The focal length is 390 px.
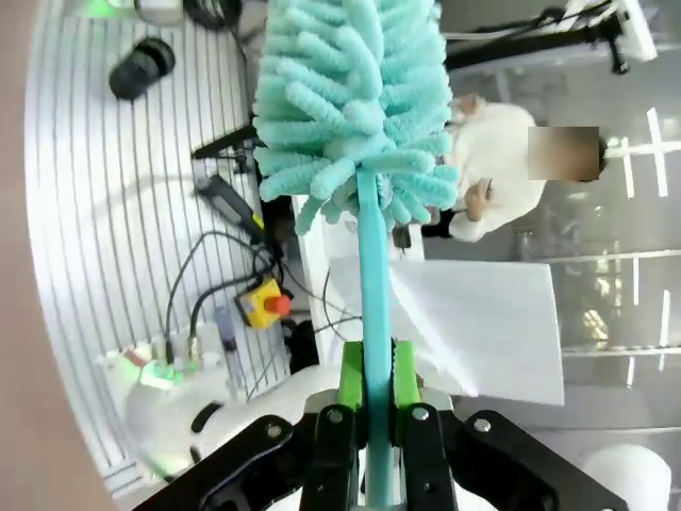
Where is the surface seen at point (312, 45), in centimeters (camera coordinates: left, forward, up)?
(1.0, 11.1, 7.0)

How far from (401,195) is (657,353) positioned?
2.668 metres

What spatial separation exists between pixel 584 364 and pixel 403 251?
1902 mm

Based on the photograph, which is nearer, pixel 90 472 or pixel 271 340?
pixel 90 472

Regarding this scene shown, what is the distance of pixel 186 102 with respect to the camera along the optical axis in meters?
0.673

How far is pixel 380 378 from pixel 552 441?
2.945 m

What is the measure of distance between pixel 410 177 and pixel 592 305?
96.69 inches

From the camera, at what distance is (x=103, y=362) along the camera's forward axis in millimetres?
505

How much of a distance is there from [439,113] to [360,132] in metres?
0.034

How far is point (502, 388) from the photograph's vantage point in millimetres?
849

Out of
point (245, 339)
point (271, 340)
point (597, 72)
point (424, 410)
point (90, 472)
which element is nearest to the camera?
point (424, 410)

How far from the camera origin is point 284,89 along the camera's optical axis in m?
0.119

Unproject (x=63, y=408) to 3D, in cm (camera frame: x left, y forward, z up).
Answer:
(31.9, 33.8, -16.9)

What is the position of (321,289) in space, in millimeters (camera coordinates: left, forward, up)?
(42, 806, -59)

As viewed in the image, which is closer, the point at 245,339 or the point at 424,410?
the point at 424,410

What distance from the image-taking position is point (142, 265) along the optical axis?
585 mm

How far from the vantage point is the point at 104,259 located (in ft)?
1.738

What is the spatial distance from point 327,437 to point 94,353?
56.5cm

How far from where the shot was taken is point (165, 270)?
62.2cm

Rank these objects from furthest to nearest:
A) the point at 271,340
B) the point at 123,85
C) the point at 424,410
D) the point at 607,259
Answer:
the point at 607,259 → the point at 271,340 → the point at 123,85 → the point at 424,410

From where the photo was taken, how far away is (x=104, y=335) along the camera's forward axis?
0.518 metres

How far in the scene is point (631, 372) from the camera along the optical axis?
1937 millimetres
